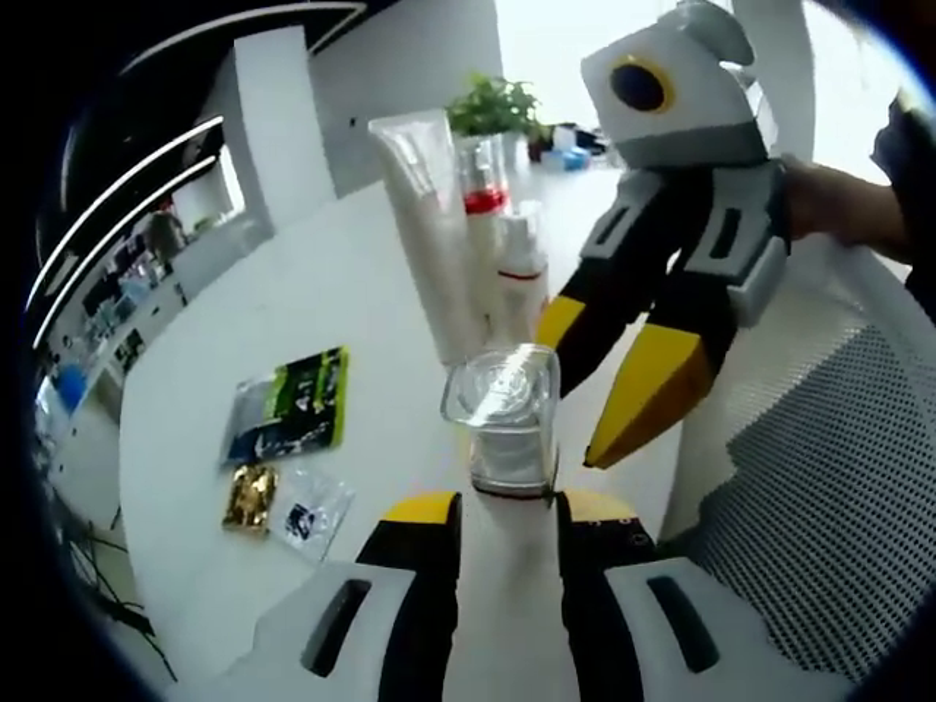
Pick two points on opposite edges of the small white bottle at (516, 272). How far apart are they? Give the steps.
Physical size ≈ 3.0 cm
Endpoints: (499, 272), (547, 272)
Size in the image = 547 − 499 = 48 px
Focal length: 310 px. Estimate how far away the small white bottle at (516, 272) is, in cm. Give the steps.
Distance = focal length × physical size ÷ size in the image = 310 × 3.0 ÷ 48 = 19.4 cm
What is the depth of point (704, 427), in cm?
18.0
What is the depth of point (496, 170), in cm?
16.9
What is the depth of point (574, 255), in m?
0.370
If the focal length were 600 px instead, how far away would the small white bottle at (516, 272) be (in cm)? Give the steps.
Distance = focal length × physical size ÷ size in the image = 600 × 3.0 ÷ 48 = 37.5 cm
